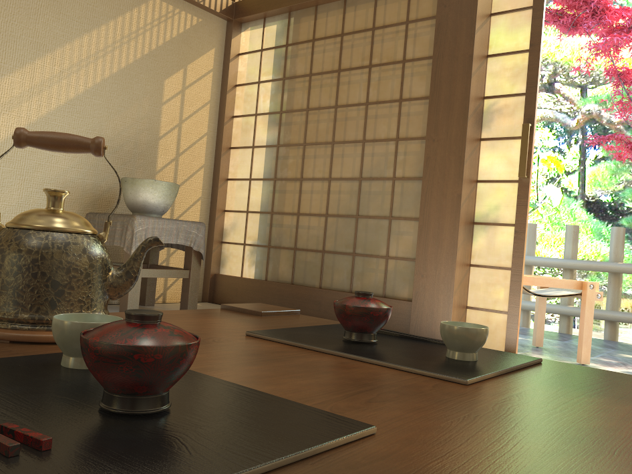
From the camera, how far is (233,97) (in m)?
4.70

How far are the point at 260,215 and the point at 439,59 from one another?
1.74 m

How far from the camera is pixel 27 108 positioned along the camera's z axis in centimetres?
352

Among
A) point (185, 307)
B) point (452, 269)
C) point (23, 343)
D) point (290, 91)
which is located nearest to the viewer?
point (23, 343)

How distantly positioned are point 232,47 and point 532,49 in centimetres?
233

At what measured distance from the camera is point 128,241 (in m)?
3.38

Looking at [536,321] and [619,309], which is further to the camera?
[619,309]

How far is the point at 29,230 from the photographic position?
0.82 metres

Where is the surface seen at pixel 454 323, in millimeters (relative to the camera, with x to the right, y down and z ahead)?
(223, 140, 954)

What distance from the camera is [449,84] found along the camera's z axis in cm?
345

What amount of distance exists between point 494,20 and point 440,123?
71cm

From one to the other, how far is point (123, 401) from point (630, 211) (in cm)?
922

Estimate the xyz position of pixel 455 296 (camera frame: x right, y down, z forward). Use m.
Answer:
(0.79, 0.34, 3.37)

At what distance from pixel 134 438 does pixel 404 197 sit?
336cm

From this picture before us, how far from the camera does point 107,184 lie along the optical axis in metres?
3.96

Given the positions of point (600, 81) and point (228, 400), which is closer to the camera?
point (228, 400)

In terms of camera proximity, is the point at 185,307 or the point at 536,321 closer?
the point at 185,307

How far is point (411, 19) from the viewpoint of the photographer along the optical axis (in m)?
3.75

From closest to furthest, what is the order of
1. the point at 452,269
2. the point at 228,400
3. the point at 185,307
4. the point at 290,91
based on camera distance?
the point at 228,400 → the point at 452,269 → the point at 185,307 → the point at 290,91

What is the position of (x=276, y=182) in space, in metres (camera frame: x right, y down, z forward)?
(-0.29, -0.40, 4.37)

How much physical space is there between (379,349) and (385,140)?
3.01 m

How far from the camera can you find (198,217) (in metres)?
4.58

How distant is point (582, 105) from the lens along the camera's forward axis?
8.77 m
